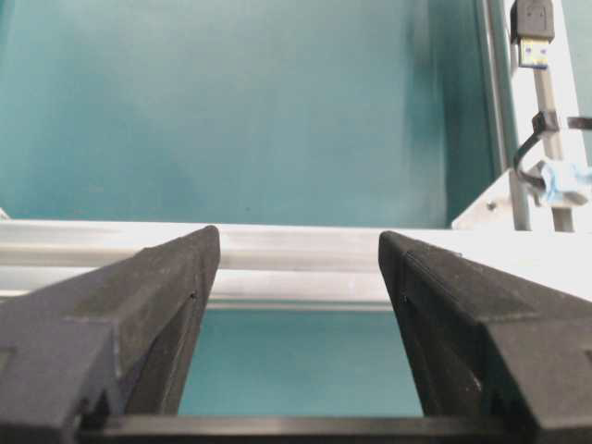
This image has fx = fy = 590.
the surface at (427, 329) → the surface at (504, 75) length	179 millimetres
depth reading for the surface at (118, 138)	272 millimetres
depth reading for the surface at (154, 228)	231 millimetres
the surface at (504, 75) depth (from camera)	272 millimetres
the surface at (379, 288) distance from lens	230 millimetres
camera-to-surface at (166, 74) distance	284 millimetres
